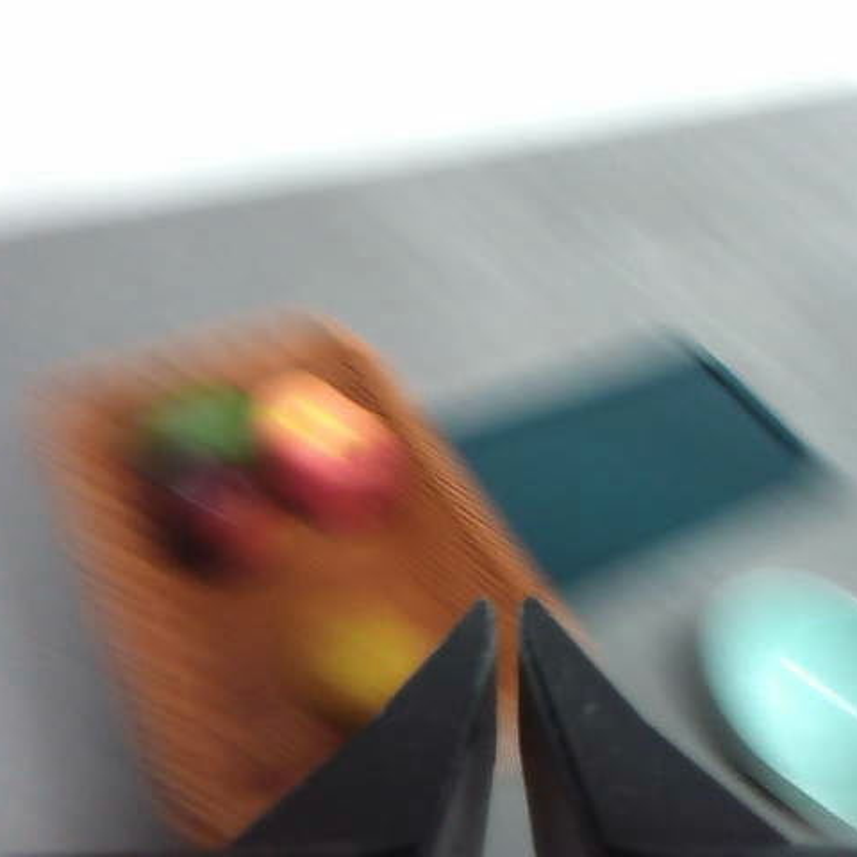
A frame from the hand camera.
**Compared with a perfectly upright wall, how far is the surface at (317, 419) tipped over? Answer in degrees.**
84 degrees

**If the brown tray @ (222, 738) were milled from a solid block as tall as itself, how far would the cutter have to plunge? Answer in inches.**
2 inches

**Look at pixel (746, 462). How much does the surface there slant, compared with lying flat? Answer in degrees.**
1 degree

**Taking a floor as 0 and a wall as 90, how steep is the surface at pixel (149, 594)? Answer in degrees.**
68 degrees

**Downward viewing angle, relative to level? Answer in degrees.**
47 degrees

